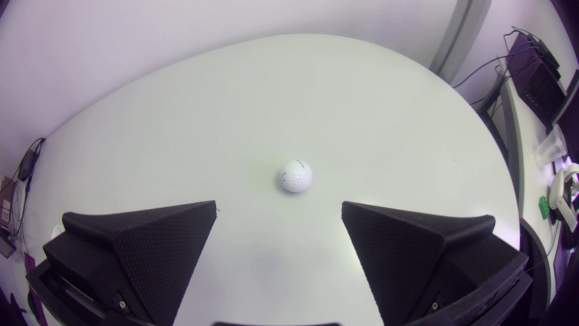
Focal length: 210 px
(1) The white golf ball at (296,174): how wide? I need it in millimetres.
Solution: 42 millimetres
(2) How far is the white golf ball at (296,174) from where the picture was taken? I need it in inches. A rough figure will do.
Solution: 10 inches
